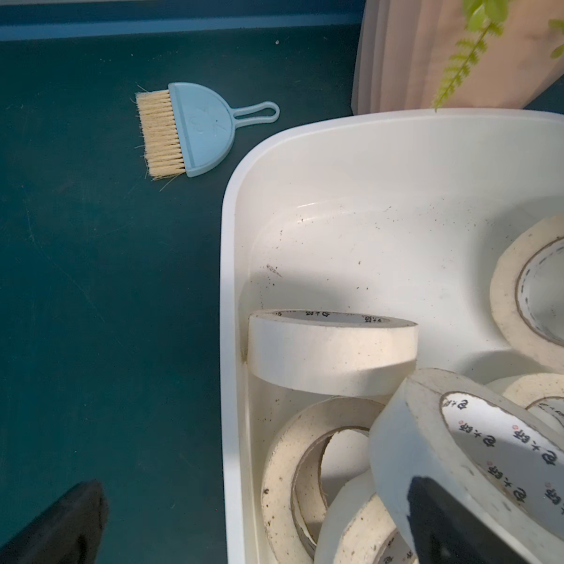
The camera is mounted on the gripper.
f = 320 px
Prompt: If you crop this photo a little at a time from the bottom edge, which of the small blue brush at <187, 127> or the tilted roll at <421, 439> gets cut off first?
Response: the tilted roll

Prompt: Which side of the image centre is crowded by the small blue brush at <187, 127>, right or left?
Response: left

Prompt: To shift a zoomed-in viewing window from the small blue brush at <187, 127> over to the tilted roll at <421, 439>, would the window move left or right?
Response: right

Prompt: If a depth image from this camera shows near things brighter, would the small blue brush at <187, 127> appear brighter than the tilted roll at <421, 439>?
Response: no

